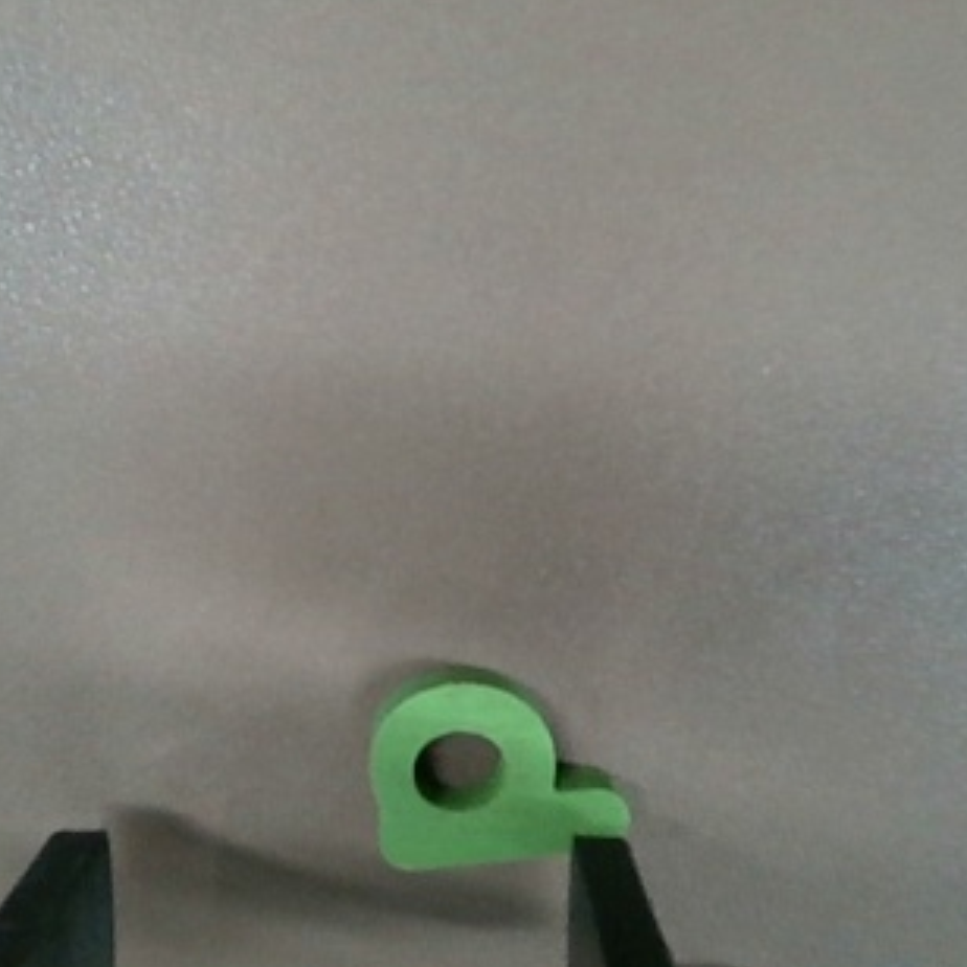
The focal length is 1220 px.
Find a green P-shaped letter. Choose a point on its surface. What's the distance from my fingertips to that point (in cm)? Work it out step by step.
Where the fingertips would meet: at (335, 935), depth ~ 16.4 cm
Green P-shaped letter: at (538, 805), depth ~ 15.9 cm
Ahead = object depth - fingertip depth = 15.9 - 16.4 = -0.5 cm
Right of the fingertips ~ 2.7 cm
Down from the fingertips ~ -1.9 cm
Total distance = sqrt(ahead**2 + right**2 + down**2) = sqrt((-0.5)**2 + 2.7**2 + (-1.9)**2) = 3.3 cm
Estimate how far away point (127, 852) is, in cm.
16.6
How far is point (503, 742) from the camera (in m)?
0.158
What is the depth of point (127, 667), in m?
0.164
